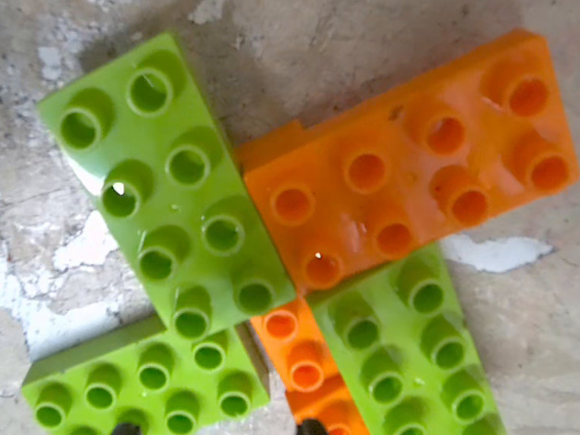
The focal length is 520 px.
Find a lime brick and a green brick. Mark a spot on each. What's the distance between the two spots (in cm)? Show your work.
Lime brick: pixel (143, 143), depth ≈ 10.8 cm
Green brick: pixel (393, 323), depth ≈ 12.0 cm
Offset in the image plane ≈ 6.9 cm
Depth offset = 12.0 - 10.8 = 1.2 cm
Total distance = √(offset in the image plane² + depth offset²) = √(6.9² + 1.2²) = 7.0 cm
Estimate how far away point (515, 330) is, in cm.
14.2
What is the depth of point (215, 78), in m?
0.12
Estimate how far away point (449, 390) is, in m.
0.12
